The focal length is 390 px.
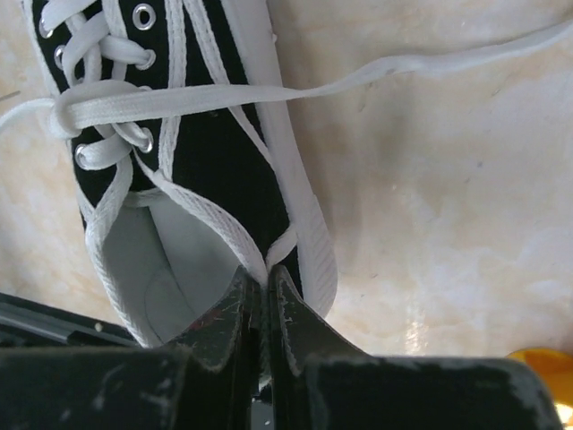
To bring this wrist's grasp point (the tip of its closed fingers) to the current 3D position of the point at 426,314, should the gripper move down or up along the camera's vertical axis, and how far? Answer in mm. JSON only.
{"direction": "down", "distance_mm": 32}

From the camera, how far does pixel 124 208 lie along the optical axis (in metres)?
0.158

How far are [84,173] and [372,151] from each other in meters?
0.121

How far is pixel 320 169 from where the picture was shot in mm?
194

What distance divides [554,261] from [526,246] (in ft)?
0.041

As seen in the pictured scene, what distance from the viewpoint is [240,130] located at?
0.141 meters

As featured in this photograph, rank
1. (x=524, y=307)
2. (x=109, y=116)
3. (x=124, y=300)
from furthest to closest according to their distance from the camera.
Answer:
(x=524, y=307) > (x=124, y=300) > (x=109, y=116)

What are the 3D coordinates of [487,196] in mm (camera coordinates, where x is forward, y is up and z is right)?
(167, 8, 86)

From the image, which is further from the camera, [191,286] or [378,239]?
[378,239]

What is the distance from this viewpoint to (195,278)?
170 mm

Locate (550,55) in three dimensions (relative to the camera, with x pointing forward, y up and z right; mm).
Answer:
(137, 56, 92)

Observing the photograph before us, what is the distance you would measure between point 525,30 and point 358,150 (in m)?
0.076

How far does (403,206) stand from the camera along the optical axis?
185 mm

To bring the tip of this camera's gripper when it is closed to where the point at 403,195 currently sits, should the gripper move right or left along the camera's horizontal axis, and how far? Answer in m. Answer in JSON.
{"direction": "right", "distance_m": 0.063}

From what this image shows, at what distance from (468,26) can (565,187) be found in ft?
0.240

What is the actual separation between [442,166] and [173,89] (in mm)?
115

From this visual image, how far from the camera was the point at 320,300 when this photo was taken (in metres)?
0.165

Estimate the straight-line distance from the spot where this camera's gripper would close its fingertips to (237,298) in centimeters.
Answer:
4.7

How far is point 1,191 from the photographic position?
12.93 inches

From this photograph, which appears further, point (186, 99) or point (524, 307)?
point (524, 307)

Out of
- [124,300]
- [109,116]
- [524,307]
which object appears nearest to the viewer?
[109,116]

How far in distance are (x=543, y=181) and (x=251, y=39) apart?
127mm

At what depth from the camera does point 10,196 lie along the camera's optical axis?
1.073ft

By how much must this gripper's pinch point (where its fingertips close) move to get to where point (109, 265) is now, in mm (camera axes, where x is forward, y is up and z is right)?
(0, 2, -61)

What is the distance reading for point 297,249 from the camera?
15.2 centimetres

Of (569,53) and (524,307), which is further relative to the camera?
(524,307)

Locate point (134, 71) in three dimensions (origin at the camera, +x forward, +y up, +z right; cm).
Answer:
(14.2, 5.4, -5.7)
